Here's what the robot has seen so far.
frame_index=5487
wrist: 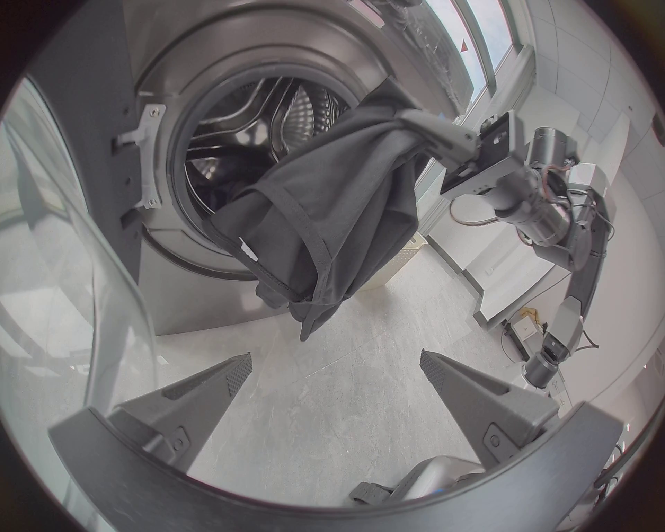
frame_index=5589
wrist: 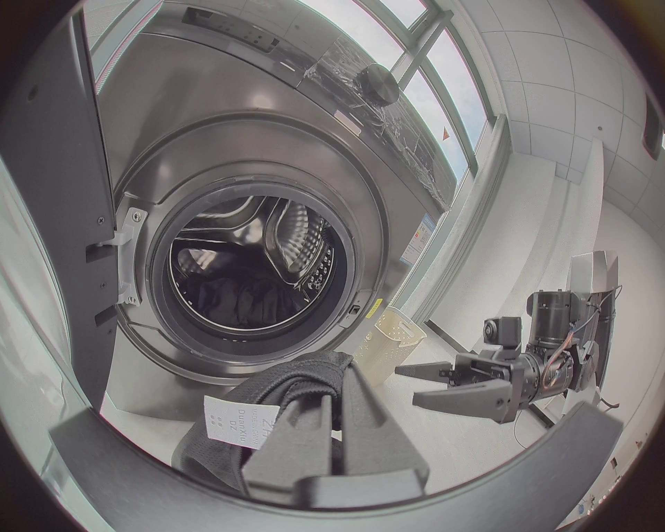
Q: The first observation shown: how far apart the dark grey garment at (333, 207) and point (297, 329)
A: Roughly 21.7 inches.
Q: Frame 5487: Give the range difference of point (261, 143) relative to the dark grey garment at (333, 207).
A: It's 10.7 inches farther away.
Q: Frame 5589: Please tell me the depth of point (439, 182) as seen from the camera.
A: Roughly 11.8 inches.
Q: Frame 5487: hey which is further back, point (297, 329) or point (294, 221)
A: It would be point (297, 329).
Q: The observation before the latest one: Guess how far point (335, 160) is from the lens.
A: The depth is 4.9 inches.
